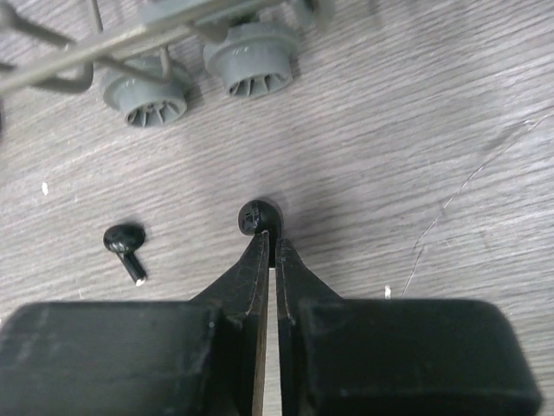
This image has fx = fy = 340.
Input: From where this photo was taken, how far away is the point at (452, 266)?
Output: 13.6 centimeters
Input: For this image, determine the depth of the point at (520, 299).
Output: 13.1 centimeters
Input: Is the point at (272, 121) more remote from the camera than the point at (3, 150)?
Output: nope
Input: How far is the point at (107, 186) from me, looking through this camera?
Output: 17.4 centimeters
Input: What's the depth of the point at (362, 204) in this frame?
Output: 14.2 centimeters
